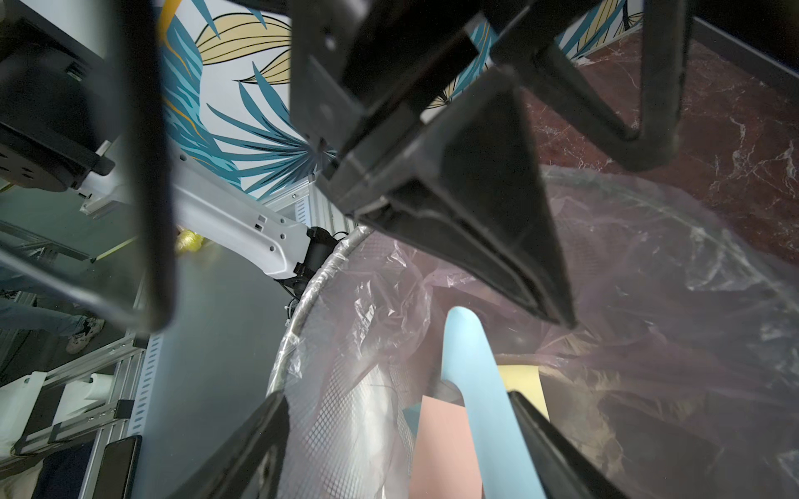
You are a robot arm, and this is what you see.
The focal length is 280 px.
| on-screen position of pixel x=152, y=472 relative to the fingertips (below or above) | Below |
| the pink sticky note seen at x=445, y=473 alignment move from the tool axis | Right by 1.5 in / down by 5.6 in |
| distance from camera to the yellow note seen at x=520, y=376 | 10.5 in |
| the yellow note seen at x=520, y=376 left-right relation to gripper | Right |
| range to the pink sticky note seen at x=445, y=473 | 8.0 in |
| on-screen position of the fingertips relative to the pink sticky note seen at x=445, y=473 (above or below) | Above |
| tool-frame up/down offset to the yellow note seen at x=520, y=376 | Down by 5.4 in |
